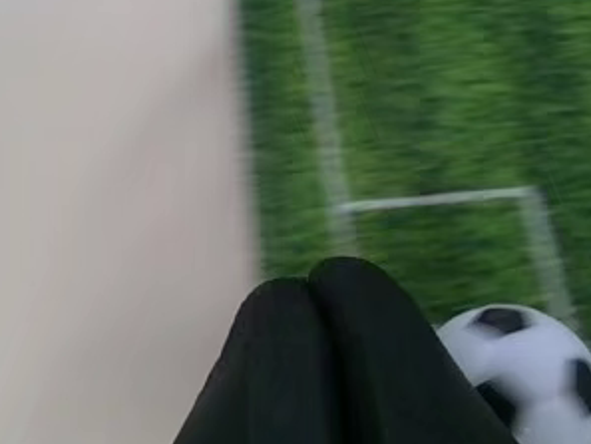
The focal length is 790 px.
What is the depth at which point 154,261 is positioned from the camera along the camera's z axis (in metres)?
0.123

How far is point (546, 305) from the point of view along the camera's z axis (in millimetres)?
116

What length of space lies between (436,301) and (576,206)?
0.028m

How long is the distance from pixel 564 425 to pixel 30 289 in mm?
80

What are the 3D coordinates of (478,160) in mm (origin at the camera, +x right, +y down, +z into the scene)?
(30, -10, 128)

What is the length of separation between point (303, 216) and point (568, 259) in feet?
0.134

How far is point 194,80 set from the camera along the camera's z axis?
0.460 ft

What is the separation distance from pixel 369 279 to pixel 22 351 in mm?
60

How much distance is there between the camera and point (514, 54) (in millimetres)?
139

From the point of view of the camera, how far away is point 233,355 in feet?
0.245

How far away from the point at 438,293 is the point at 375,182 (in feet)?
0.070

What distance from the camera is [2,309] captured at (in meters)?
0.120

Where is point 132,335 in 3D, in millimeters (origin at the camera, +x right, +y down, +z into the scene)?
(-25, 17, 117)

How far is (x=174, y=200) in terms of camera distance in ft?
0.422

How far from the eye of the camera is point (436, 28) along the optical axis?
0.142 metres

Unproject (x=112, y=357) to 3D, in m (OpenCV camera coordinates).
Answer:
(-0.027, 0.020, 0.116)

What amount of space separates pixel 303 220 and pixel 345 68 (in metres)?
0.031

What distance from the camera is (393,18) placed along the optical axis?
143 millimetres
